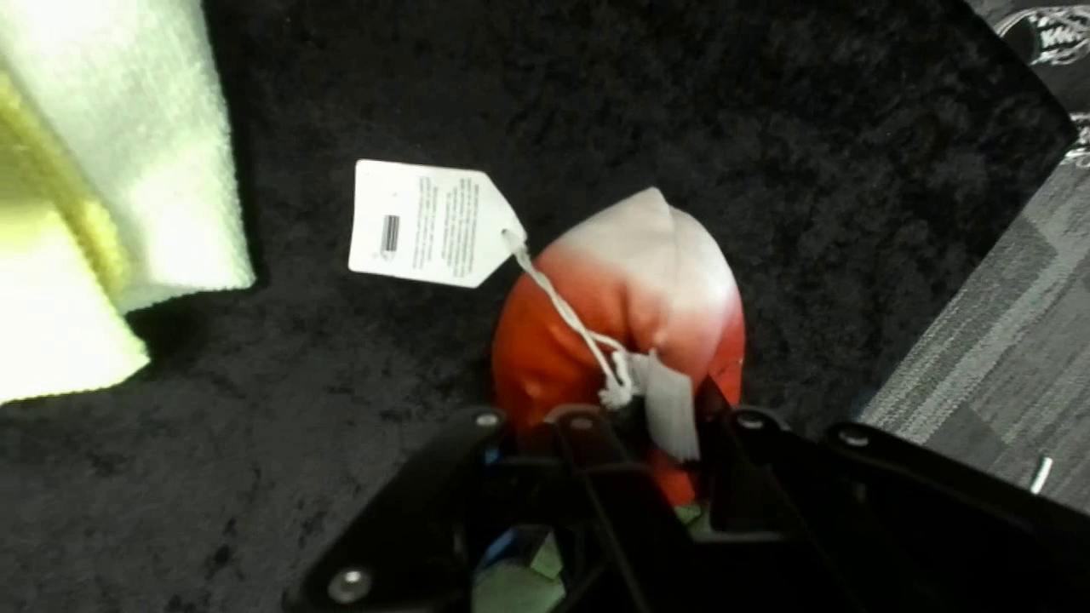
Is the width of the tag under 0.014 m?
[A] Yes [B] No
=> B
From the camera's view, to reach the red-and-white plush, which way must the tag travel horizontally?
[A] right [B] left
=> A
